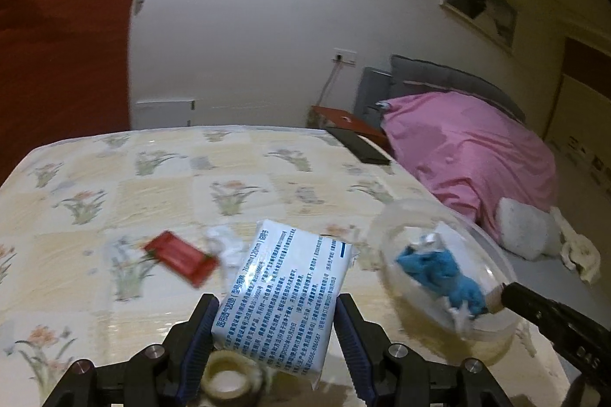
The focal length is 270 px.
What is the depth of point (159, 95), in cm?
148.5
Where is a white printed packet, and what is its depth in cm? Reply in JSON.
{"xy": [275, 315], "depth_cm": 10.8}
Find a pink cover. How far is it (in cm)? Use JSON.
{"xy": [473, 156], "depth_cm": 90.0}
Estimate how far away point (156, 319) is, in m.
0.20
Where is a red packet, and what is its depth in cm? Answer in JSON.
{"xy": [181, 256], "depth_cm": 23.9}
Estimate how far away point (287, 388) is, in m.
0.17
